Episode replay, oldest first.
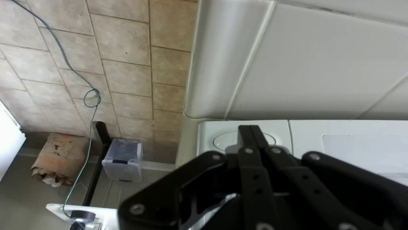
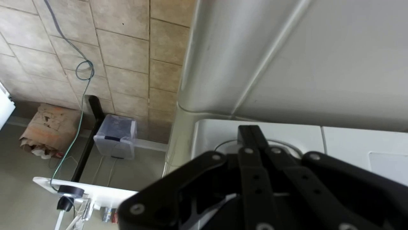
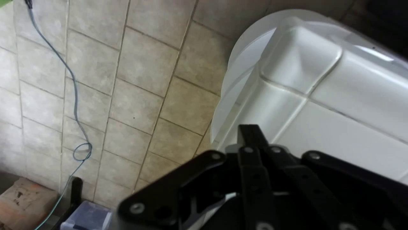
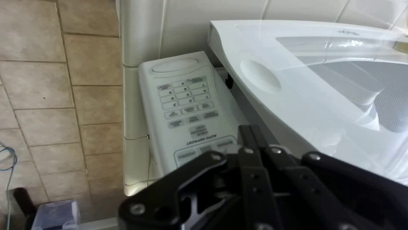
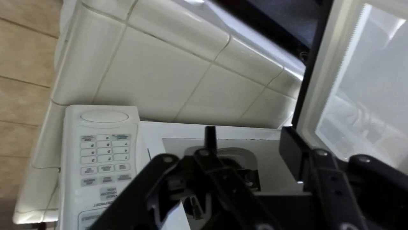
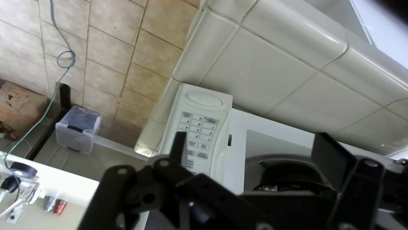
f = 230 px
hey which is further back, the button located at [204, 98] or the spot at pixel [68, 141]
the spot at pixel [68, 141]
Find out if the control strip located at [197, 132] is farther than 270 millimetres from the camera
yes
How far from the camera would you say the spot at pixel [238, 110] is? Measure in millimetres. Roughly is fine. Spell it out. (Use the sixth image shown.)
four hundred eighty-nine millimetres
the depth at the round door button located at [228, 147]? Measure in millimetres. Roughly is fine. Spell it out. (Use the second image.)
one hundred seventy-six millimetres
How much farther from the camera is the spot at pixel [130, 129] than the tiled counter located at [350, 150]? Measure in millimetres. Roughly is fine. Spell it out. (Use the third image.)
one thousand two hundred ninety-five millimetres
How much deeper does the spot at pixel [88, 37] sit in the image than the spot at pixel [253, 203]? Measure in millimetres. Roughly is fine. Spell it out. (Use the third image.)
one thousand one hundred ninety-three millimetres
